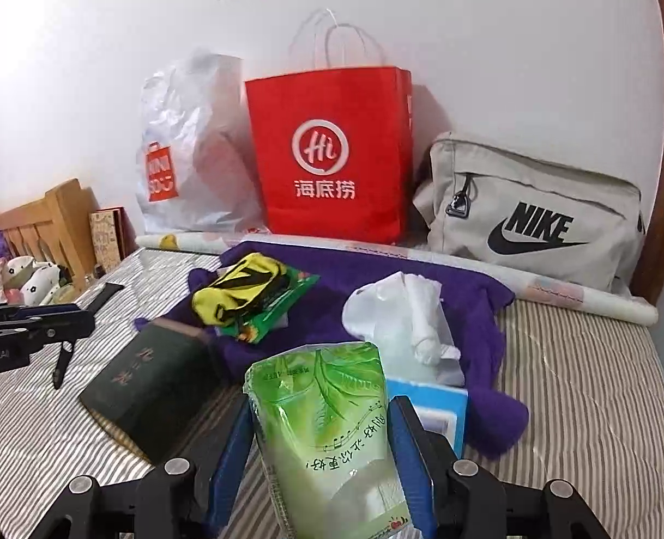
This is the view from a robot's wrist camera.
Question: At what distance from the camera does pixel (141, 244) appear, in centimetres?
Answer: 59.6 cm

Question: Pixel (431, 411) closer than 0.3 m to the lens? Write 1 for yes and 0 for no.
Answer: 1

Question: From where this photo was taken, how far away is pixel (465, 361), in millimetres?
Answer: 285 mm

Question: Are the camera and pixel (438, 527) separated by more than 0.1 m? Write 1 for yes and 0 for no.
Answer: 0

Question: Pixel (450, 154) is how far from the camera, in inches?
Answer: 17.2 in

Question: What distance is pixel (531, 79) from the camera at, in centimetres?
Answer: 41.1 cm

